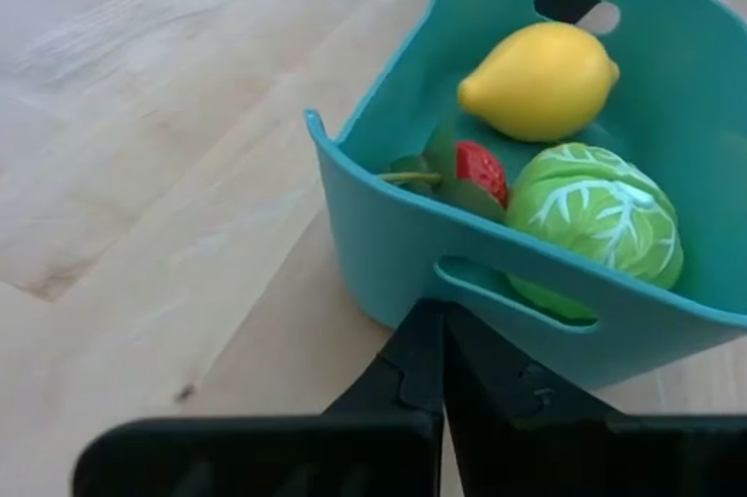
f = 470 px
**Question:** Suppose I mirror this picture across its horizontal axis. Would the yellow lemon then appear on the right or left?
**Answer:** Right.

**Question:** With a dark bar growing down from the image's top, would the red strawberry near (481, 171) stay uncovered longer than the yellow lemon?
**Answer:** Yes.

